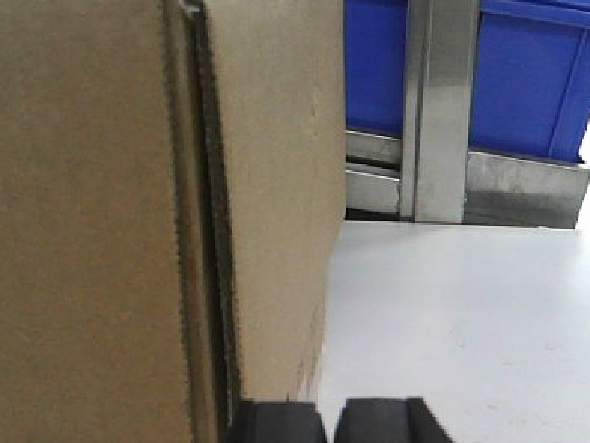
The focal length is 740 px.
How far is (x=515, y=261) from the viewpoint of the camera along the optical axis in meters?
0.673

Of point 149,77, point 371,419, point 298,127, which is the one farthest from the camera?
point 298,127

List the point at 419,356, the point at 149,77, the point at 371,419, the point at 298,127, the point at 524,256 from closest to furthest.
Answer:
the point at 371,419
the point at 149,77
the point at 298,127
the point at 419,356
the point at 524,256

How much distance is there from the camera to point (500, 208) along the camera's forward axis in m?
0.824

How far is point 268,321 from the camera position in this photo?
25.0 centimetres

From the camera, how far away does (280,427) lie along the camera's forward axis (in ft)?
0.325

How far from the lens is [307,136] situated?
0.323 metres

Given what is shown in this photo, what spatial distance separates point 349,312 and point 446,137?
24.6 centimetres

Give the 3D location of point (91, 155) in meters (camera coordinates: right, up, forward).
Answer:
(-0.047, 0.015, 0.175)

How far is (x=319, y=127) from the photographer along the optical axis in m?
0.360

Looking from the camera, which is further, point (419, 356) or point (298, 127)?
point (419, 356)

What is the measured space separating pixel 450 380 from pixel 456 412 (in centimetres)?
3.5

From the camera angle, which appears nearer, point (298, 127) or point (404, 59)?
point (298, 127)

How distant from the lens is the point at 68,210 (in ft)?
0.594

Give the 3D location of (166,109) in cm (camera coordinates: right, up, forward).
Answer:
(-2.9, 2.5, 16.9)

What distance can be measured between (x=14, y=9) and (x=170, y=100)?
0.038 meters

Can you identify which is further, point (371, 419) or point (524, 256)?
point (524, 256)

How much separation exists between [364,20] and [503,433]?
1.531 feet

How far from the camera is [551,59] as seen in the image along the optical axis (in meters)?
0.775

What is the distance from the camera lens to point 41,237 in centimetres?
18.5

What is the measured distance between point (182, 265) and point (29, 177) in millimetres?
41

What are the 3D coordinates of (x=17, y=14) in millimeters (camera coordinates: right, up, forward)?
(-60, 45, 167)

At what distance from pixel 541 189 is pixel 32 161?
71.4cm
